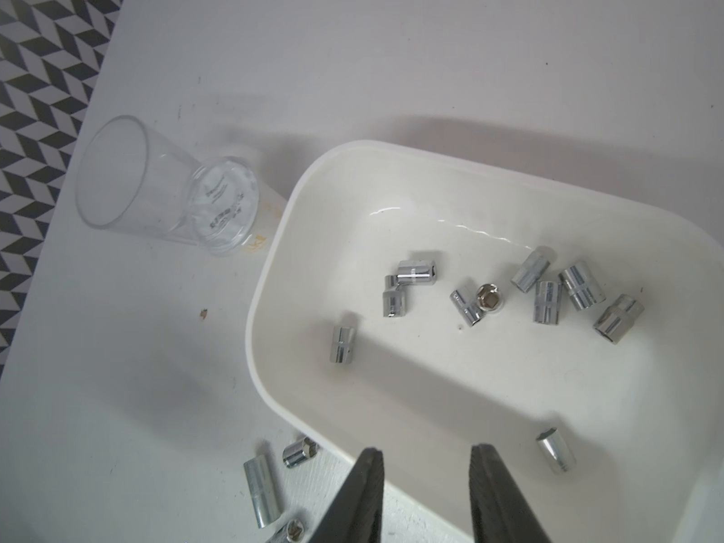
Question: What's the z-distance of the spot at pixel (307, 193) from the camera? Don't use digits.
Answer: Twenty-one centimetres.

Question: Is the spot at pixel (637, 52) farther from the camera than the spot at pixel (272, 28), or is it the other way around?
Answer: The spot at pixel (272, 28).

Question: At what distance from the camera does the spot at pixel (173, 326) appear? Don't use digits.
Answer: Thirty-three centimetres.

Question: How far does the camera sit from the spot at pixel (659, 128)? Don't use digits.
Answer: Seventeen centimetres.

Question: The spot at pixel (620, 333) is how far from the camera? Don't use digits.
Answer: Sixteen centimetres.

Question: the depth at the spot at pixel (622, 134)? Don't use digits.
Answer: Eighteen centimetres.

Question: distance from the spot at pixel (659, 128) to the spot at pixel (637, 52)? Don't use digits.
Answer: Five centimetres.

